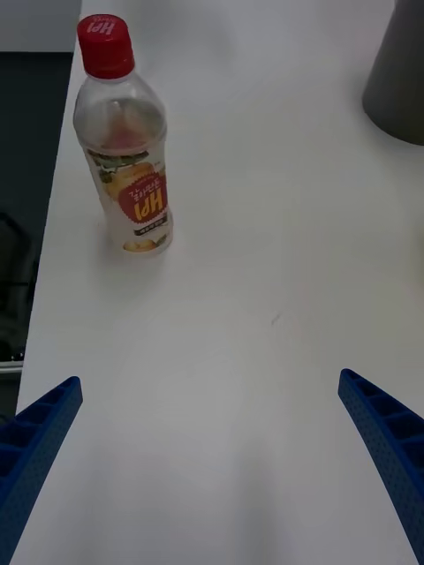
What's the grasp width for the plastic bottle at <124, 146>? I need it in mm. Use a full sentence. The plastic bottle at <124, 146> is roughly 63 millimeters across.
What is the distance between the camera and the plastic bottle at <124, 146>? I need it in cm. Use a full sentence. From where the picture was taken, the plastic bottle at <124, 146> is about 24.1 centimeters away.
